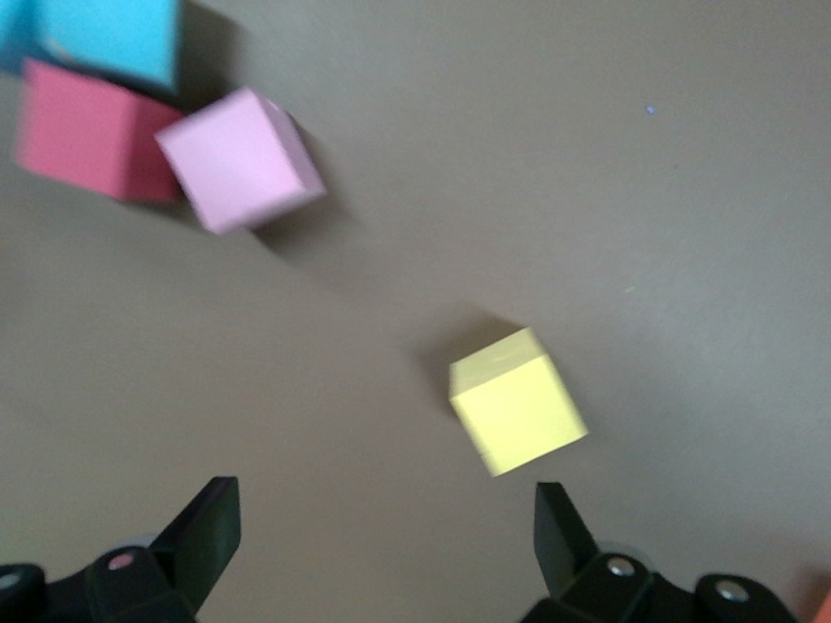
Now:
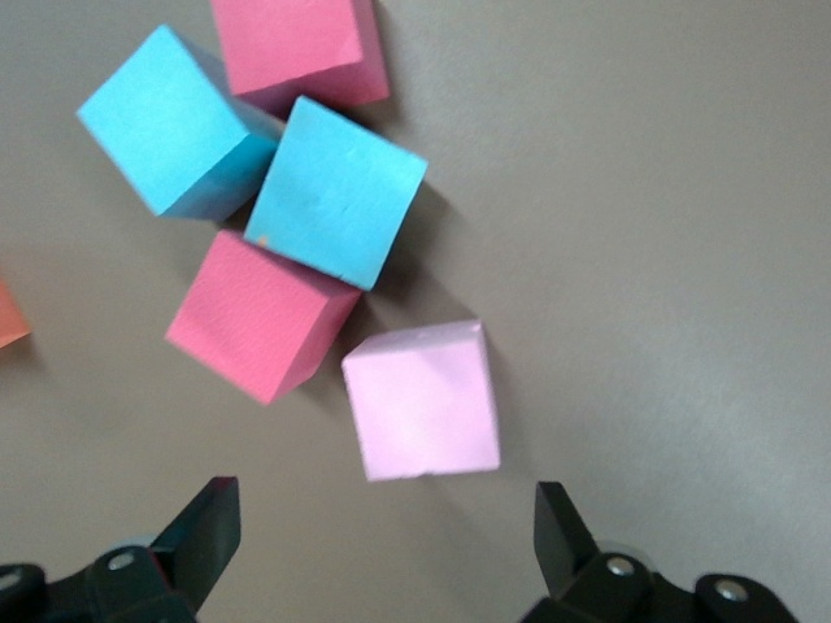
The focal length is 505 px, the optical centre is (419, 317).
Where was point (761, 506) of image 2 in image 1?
[544, 198]
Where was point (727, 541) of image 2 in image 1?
[529, 236]
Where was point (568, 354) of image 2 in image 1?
[360, 117]
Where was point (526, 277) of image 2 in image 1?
[308, 61]
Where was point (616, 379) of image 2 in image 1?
[403, 126]
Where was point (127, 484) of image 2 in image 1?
[51, 346]
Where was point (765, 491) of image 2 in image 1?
[543, 184]
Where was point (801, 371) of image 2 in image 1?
[538, 76]
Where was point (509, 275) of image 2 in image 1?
[295, 64]
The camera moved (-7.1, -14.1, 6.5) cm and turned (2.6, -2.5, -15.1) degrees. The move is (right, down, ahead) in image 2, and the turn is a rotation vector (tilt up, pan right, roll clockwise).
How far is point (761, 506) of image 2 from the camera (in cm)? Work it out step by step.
Match in image 1: (544, 198)
Lens distortion: small
With the camera's turn undone = (544, 198) rotated by (-2.6, 2.5, 15.1) degrees = (590, 260)
Shift in y = 260 − 506 = -246 px
Pixels from centre = 260 − 317 = -57 px
Depth = (focal length × move down − pixels from centre × move ahead) / shift = (505 × (-14.1) − (-57) × 6.5) / (-246) = (-7120.5 − (-370.5)) / (-246) = -6750 / (-246) = 27.4 cm
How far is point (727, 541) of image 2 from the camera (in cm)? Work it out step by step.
Match in image 1: (529, 236)
Lens distortion: small
With the camera's turn undone = (529, 236) rotated by (-2.6, 2.5, 15.1) degrees = (566, 293)
Shift in y = 293 − 541 = -248 px
Pixels from centre = 293 − 317 = -24 px
Depth = (focal length × move down − pixels from centre × move ahead) / shift = (505 × (-14.1) − (-24) × 6.5) / (-248) = (-7120.5 − (-156)) / (-248) = -6964.5 / (-248) = 28.1 cm
